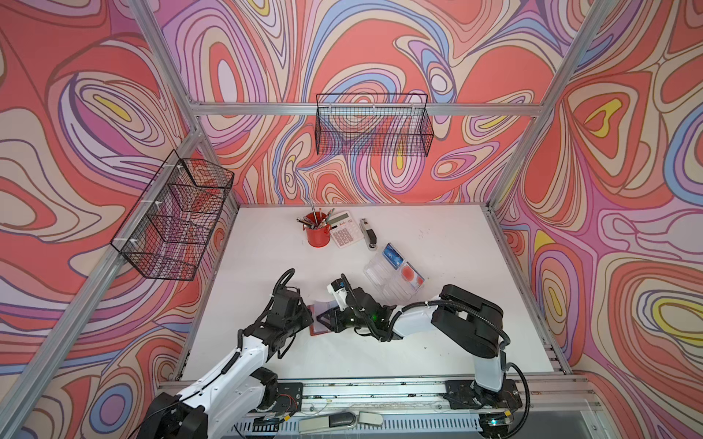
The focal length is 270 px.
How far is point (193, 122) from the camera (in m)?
0.934
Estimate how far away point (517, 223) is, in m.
1.098
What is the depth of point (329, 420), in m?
0.671
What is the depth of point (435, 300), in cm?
56.6
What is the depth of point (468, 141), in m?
1.055
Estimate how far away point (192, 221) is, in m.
0.944
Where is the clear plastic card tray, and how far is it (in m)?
(397, 279), 0.926 m
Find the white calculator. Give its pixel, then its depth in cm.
(348, 233), 111.4 cm
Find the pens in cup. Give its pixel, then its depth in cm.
(316, 222), 105.6 cm
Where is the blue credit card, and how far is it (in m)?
(391, 254), 0.954 m
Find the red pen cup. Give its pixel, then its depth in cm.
(317, 227), 98.9 cm
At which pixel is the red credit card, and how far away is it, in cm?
(409, 273), 90.2 cm
